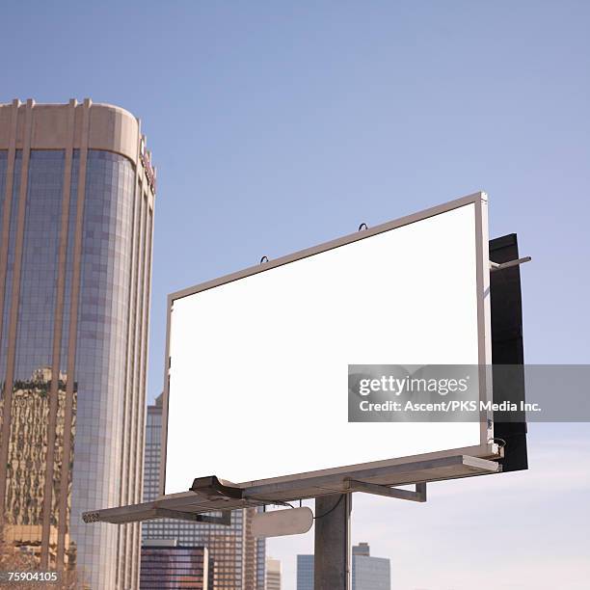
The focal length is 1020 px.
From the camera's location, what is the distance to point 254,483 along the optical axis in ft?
35.8

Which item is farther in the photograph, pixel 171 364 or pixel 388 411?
pixel 171 364

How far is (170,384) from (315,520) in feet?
8.62

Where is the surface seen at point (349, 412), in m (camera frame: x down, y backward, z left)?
(1.18, -10.27, -0.55)

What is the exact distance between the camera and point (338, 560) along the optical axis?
10.7 meters

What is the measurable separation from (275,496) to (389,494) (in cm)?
139

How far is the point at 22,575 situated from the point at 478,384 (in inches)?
870

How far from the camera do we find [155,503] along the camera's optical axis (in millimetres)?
11570

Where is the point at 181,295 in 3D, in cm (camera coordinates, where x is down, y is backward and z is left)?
(1, -1287, 143)

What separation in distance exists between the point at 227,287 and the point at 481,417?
4293 mm

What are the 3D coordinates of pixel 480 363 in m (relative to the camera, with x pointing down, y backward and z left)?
(0.62, -9.20, -1.67)

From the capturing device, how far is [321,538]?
1097cm

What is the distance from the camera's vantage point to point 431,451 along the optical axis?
9.28m

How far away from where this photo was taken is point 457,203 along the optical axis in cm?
978

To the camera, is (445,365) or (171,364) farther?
(171,364)

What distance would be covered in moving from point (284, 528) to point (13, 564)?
69521mm

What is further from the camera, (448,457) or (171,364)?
(171,364)

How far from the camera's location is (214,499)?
36.0ft

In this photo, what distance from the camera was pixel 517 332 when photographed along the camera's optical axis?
32.4 feet

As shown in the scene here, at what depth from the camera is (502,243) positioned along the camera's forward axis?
34.0 ft

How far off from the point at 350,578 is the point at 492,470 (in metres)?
2.40
